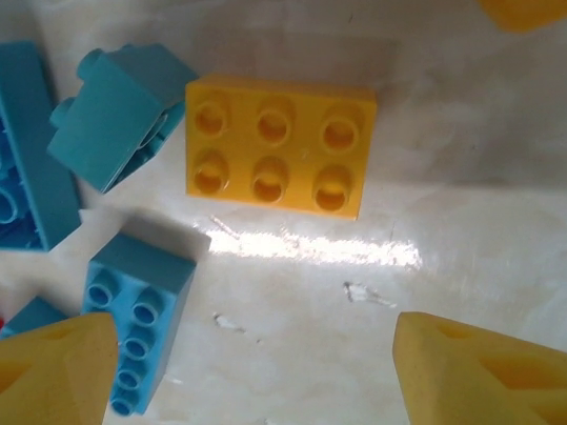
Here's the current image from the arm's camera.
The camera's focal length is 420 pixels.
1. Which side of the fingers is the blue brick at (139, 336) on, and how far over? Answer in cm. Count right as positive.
-3.9
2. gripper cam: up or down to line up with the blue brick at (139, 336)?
down
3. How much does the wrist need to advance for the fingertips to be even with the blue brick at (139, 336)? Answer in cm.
3.3
